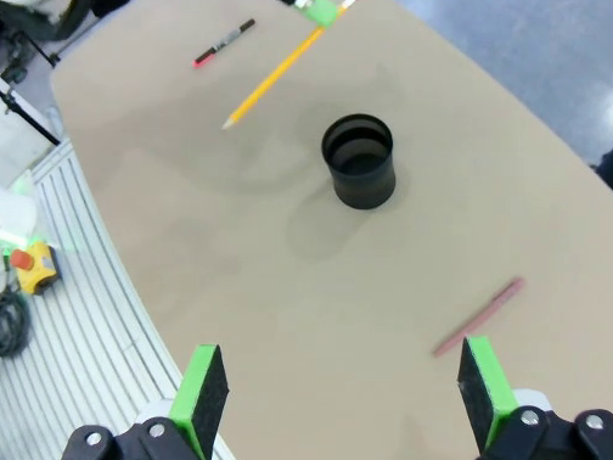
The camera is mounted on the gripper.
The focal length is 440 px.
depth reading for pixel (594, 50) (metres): 1.580
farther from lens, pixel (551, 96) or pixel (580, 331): pixel (551, 96)
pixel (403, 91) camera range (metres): 0.611
